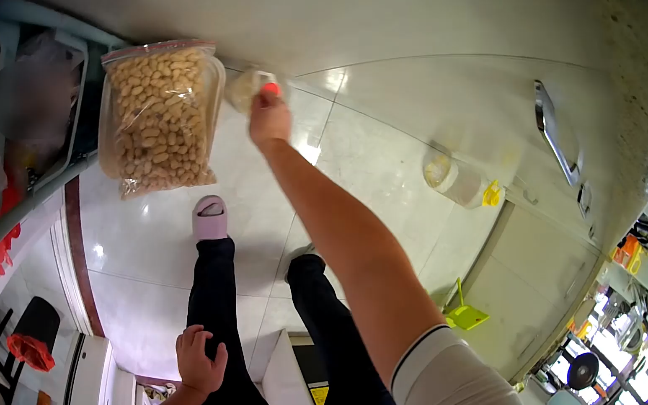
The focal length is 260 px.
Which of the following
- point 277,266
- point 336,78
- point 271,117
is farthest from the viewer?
point 277,266

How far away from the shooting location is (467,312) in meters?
1.215

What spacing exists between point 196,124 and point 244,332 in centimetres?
103.9

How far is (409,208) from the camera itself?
1.077 meters

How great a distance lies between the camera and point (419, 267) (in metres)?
1.292

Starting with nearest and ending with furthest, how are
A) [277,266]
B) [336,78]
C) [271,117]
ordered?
[271,117]
[336,78]
[277,266]

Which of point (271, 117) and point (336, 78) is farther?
point (336, 78)

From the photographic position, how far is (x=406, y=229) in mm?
1127

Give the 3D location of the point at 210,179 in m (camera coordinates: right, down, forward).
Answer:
(-0.216, -0.045, 0.457)

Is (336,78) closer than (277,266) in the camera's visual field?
Yes

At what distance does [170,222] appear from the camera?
742mm

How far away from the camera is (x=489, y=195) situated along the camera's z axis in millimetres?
779

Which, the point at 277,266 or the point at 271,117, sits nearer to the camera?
the point at 271,117

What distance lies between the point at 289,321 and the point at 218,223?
1.993 feet

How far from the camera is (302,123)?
79.8 centimetres

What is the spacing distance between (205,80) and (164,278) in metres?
0.720

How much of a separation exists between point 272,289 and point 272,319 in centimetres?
18.7

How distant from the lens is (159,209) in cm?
72.9

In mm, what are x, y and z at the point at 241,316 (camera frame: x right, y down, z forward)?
(-396, 544, 1100)

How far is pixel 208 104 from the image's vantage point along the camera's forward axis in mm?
430

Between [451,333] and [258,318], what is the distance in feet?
3.350

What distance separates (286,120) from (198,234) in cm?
54.8

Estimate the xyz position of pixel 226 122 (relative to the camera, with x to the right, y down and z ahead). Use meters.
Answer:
(-0.296, -0.245, 0.719)
